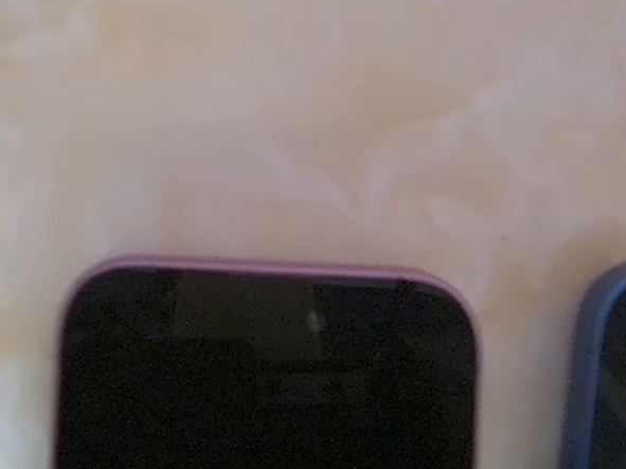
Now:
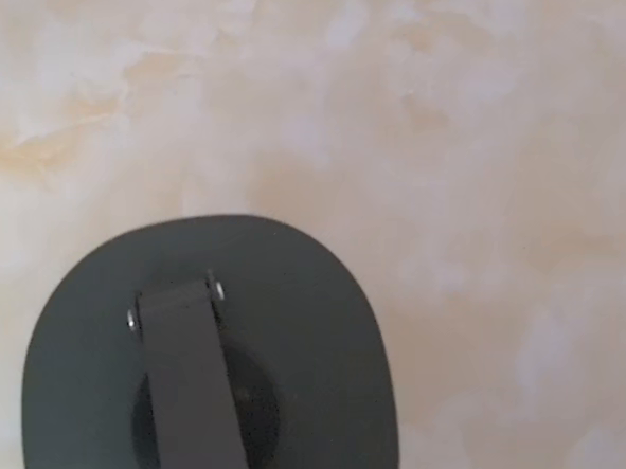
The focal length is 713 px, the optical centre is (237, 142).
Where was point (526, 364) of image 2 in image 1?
out of view
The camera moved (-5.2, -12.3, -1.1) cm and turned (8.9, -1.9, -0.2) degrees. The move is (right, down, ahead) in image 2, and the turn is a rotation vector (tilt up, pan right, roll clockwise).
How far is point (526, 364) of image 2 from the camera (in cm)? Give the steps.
Match in image 1: out of view, so can't triangulate
Depth by eye ~ 16.0 cm
